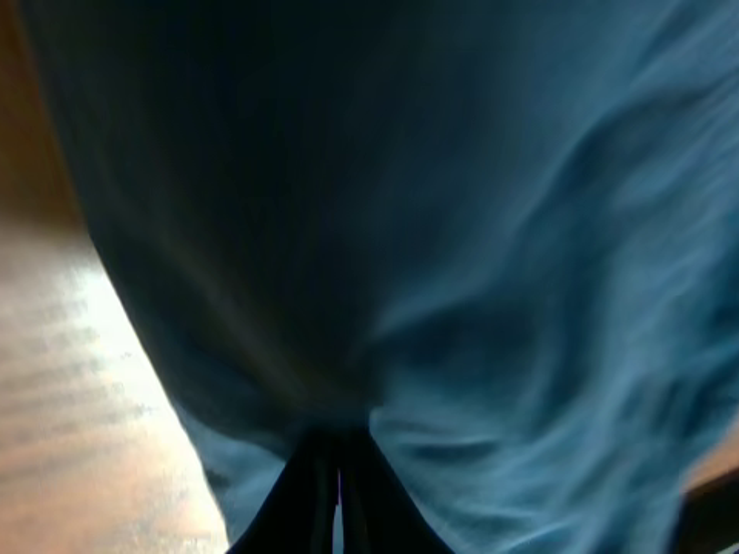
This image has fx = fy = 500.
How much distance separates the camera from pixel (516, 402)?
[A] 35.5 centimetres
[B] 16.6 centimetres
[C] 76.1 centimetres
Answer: [B] 16.6 centimetres
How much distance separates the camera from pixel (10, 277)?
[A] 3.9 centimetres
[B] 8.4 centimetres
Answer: [B] 8.4 centimetres
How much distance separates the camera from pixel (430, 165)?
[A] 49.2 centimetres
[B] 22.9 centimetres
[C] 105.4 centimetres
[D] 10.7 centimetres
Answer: [D] 10.7 centimetres
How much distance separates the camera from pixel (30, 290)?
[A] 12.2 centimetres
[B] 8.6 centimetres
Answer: [B] 8.6 centimetres
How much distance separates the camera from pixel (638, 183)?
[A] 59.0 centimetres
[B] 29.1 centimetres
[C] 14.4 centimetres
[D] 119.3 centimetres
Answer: [C] 14.4 centimetres
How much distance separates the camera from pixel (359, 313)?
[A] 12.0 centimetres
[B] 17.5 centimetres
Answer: [A] 12.0 centimetres
